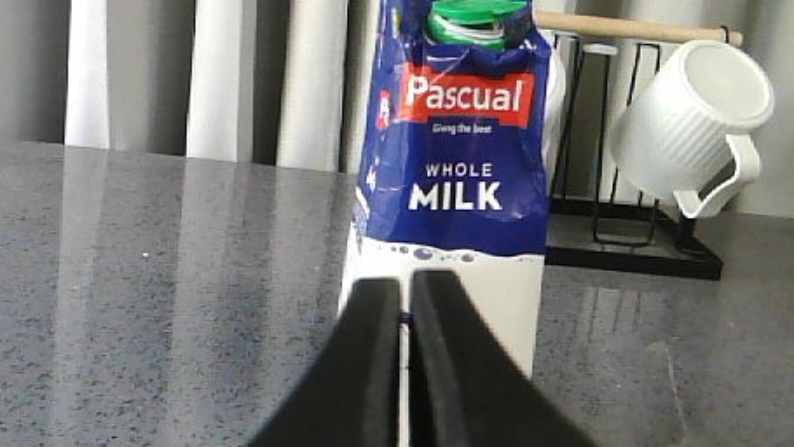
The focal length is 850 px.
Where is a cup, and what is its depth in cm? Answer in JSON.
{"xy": [688, 124], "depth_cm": 57.4}
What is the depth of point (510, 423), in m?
0.077
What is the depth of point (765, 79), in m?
0.599
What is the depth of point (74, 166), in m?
0.700
